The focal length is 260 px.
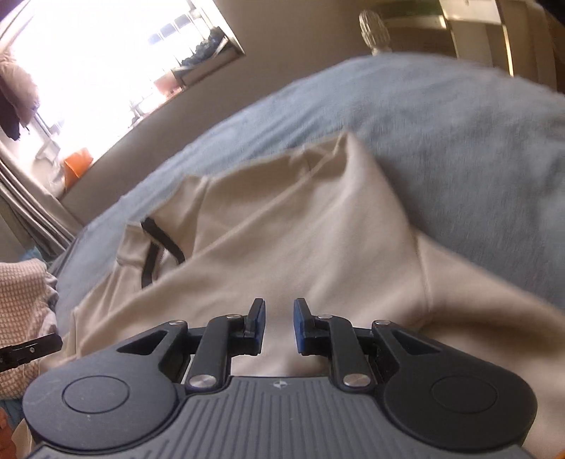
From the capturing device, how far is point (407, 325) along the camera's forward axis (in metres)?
0.123

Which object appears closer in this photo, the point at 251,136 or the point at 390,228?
the point at 390,228

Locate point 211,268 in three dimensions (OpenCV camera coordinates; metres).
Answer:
(-0.065, 0.024, 0.240)

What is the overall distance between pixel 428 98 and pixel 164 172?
0.585 metres

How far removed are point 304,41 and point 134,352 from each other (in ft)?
4.691

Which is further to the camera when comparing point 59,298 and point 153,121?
point 153,121

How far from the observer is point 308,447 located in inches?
1.54

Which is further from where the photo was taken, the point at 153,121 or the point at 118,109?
the point at 118,109

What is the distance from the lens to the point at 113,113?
154.4 centimetres

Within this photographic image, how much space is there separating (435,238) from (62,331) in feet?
1.900

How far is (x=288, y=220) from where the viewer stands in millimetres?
239

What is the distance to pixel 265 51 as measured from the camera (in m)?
1.047

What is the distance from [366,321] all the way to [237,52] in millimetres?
1444

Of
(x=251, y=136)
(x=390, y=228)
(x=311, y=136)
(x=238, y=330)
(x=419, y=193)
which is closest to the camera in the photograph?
(x=238, y=330)

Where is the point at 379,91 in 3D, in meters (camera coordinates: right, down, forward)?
(0.163, -0.250, 0.364)

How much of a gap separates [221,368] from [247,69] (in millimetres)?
1362

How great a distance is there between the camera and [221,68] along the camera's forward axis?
1.066 m

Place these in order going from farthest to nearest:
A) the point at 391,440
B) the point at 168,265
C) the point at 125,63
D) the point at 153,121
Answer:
the point at 125,63, the point at 153,121, the point at 168,265, the point at 391,440

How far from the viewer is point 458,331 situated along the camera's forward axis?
110 mm

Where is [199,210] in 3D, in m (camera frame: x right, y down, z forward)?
(-0.096, -0.039, 0.302)

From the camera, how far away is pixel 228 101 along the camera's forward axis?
1169 millimetres

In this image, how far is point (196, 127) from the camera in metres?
1.214

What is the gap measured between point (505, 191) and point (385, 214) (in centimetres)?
11.5
